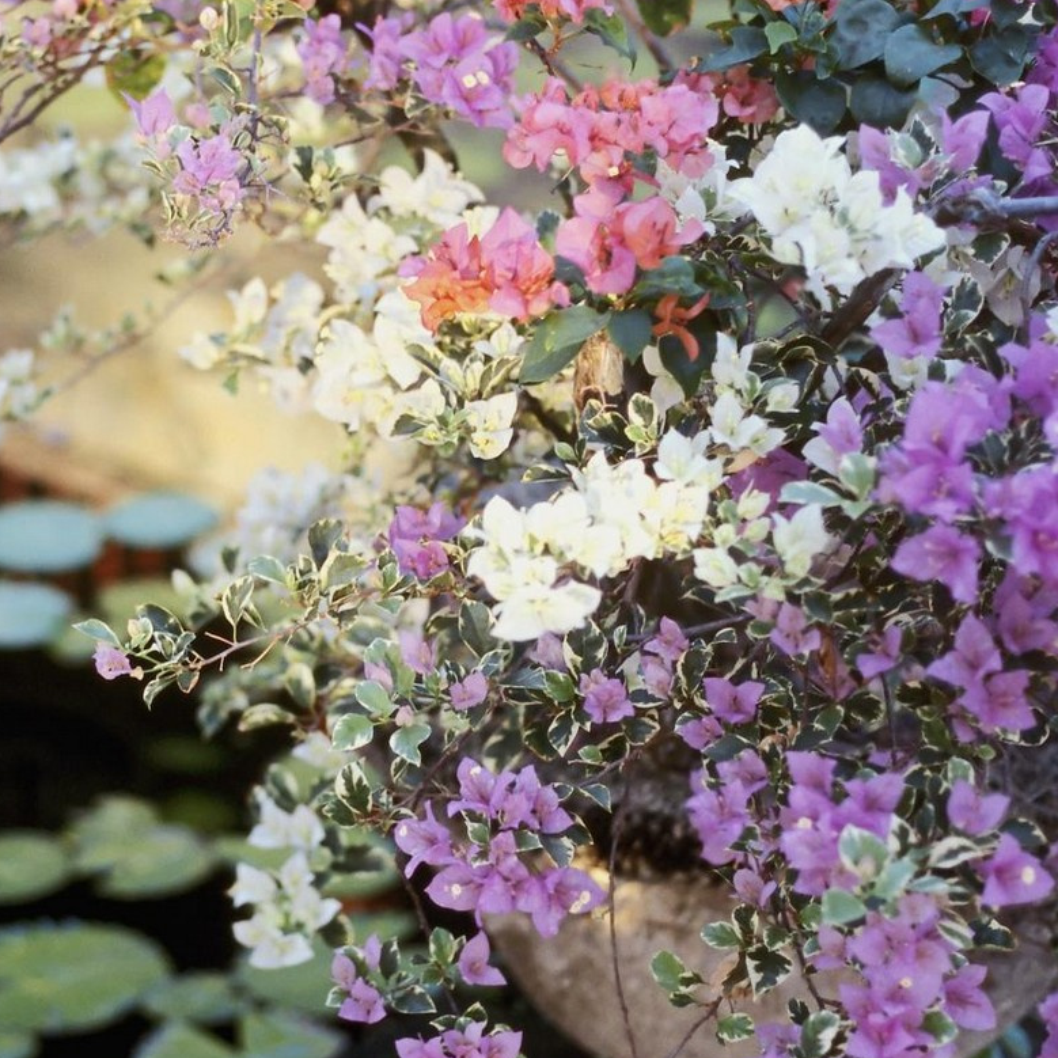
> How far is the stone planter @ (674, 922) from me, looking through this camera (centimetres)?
approx. 205.8 centimetres
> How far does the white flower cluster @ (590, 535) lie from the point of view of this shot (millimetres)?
approx. 1751 millimetres
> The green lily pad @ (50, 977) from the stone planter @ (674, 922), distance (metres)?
approx. 0.796 metres
